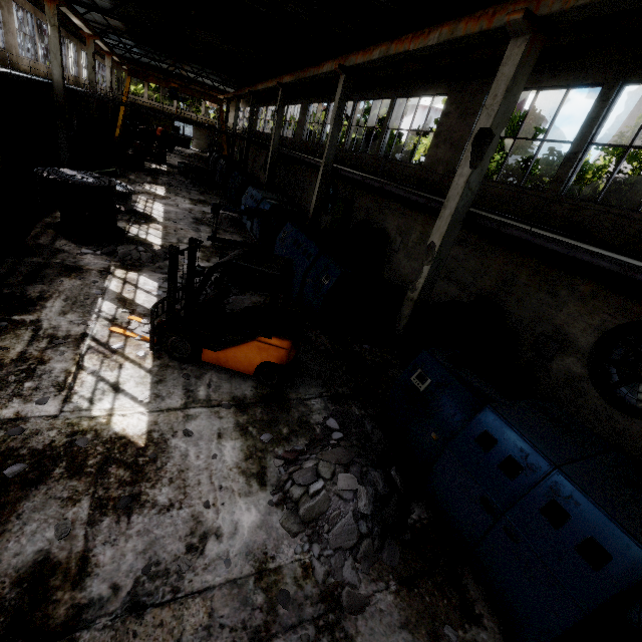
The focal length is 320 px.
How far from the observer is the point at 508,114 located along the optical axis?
7340mm

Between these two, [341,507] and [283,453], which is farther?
[283,453]

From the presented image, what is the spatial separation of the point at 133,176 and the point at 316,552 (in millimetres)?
24879

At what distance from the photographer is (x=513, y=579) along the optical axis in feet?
12.6

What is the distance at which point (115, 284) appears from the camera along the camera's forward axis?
27.9 ft

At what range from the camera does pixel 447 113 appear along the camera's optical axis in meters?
12.4

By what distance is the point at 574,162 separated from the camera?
8.45 metres

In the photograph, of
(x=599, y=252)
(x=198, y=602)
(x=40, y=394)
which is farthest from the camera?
(x=599, y=252)

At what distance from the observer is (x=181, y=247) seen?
478 inches

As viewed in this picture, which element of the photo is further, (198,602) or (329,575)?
(329,575)

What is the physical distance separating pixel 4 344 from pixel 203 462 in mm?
4363

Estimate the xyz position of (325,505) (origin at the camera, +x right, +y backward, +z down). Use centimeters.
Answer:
(6, -439, 252)

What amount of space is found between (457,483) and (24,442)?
19.6 ft

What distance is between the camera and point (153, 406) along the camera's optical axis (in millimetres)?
5355

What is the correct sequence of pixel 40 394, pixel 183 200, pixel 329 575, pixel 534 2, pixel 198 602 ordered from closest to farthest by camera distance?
pixel 198 602, pixel 329 575, pixel 40 394, pixel 534 2, pixel 183 200

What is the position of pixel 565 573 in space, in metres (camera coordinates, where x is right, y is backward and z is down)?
(2.58, -3.39, 2.66)

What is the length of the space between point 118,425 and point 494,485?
5388mm

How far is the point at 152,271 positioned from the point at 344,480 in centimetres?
844

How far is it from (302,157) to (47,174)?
43.0 feet

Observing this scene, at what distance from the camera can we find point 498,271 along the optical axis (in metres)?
10.3

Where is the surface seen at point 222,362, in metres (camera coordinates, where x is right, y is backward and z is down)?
(-1.95, -6.35, 0.82)

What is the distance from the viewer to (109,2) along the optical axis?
21547 mm

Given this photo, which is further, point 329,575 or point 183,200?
point 183,200
